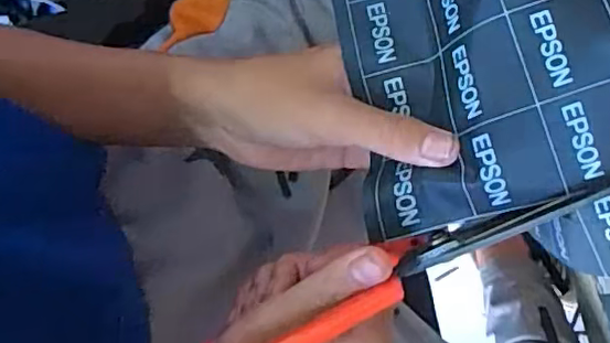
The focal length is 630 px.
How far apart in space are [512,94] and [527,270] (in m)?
0.57

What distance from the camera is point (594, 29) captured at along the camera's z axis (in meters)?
0.23

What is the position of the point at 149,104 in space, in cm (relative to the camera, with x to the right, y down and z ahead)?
(-7.1, -3.4, 33.1)

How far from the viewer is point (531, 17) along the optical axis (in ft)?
0.79

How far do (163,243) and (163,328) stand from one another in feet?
0.16

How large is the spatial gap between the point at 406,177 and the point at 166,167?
0.22m

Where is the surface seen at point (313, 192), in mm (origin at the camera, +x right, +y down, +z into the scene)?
(10, 14, 477)

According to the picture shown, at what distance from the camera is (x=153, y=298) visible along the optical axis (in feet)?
1.35

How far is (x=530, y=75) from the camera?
24.2cm

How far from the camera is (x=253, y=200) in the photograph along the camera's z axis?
47.9 centimetres

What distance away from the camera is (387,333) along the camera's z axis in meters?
0.29

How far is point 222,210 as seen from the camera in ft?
1.42

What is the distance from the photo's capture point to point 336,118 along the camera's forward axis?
0.906 ft

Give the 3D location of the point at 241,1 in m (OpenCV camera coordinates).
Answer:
(-0.047, -0.135, 0.511)

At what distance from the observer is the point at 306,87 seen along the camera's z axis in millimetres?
284
